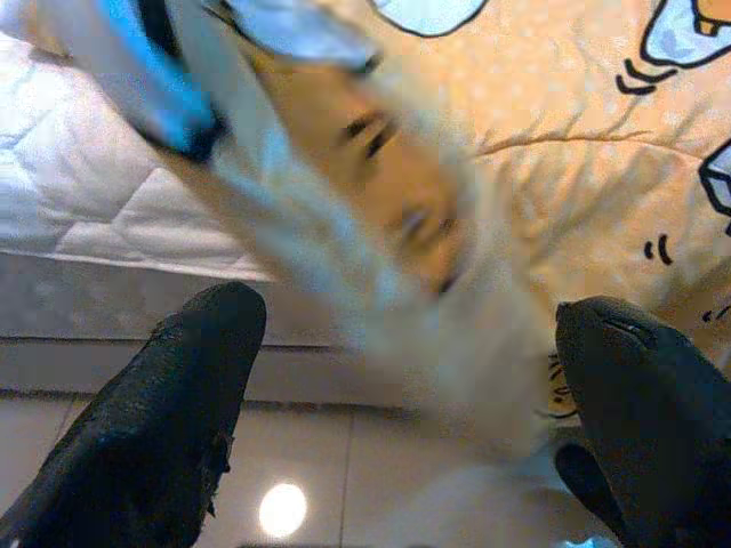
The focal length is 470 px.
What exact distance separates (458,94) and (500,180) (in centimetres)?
7.9

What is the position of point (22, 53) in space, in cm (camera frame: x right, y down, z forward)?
(-35.7, -22.8, 47.6)

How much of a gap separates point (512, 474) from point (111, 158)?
2.569 ft

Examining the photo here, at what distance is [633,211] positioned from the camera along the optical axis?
37.0cm

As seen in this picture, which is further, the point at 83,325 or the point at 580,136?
the point at 83,325

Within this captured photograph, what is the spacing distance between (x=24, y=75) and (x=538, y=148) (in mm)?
496

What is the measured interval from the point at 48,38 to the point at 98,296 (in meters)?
0.27

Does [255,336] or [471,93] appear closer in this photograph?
[255,336]

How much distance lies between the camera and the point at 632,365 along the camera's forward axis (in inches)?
2.93

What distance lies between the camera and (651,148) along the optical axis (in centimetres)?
35.6

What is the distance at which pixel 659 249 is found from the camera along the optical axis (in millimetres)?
377

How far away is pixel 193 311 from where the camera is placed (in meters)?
0.08

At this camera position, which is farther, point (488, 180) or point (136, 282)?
point (136, 282)

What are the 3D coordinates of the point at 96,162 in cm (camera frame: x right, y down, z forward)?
(-25.4, -10.4, 42.9)

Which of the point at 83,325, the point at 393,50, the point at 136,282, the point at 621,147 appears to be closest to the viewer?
the point at 621,147

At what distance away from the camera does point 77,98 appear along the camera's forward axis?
1.439 feet

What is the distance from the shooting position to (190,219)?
43.7 cm

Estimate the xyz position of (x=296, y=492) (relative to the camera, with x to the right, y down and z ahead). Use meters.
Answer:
(-0.125, 0.370, 0.789)

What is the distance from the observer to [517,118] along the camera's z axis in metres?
0.37

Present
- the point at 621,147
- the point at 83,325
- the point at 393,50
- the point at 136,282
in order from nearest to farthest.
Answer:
1. the point at 621,147
2. the point at 393,50
3. the point at 136,282
4. the point at 83,325

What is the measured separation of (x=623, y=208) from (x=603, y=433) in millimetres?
339

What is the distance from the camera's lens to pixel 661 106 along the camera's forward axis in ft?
1.18
